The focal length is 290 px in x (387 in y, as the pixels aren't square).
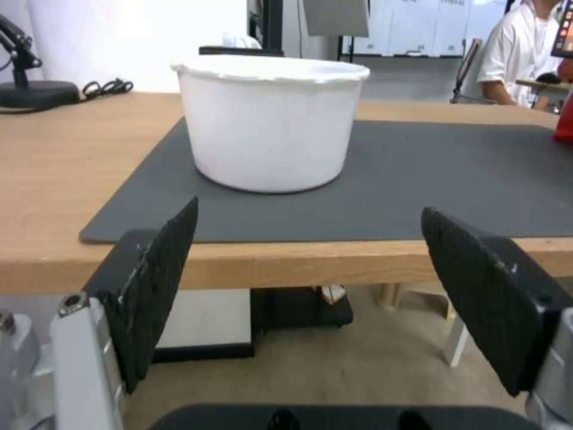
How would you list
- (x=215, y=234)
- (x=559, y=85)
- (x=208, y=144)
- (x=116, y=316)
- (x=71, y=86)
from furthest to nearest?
(x=559, y=85), (x=71, y=86), (x=208, y=144), (x=215, y=234), (x=116, y=316)

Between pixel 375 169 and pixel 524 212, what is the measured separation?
0.171 m

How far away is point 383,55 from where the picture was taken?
283.9 centimetres

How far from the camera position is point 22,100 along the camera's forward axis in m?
0.577

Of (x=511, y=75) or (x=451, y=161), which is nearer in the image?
(x=451, y=161)

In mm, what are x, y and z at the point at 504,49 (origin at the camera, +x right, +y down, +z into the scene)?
(1410, -812, 1846)

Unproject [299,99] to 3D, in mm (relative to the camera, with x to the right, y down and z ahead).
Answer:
(14, -83, 274)

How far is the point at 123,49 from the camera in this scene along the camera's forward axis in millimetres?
776

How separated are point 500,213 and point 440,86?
3380 millimetres

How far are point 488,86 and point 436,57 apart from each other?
1.205 m

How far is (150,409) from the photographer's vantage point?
0.979m

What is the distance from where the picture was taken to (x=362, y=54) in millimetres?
2828

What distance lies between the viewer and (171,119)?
574mm

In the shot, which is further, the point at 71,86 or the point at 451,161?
the point at 71,86

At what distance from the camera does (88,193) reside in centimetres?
31.2

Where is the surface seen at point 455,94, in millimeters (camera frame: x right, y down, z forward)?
(1287, -700, 2177)

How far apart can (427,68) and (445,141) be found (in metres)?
3.041

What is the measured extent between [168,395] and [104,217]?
0.924 meters

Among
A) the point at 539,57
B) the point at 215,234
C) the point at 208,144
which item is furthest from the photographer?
the point at 539,57

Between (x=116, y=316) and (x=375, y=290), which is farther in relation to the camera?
(x=375, y=290)

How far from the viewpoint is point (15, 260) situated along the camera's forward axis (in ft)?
0.757

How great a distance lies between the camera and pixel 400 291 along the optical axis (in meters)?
1.389

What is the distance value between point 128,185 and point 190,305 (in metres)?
0.815
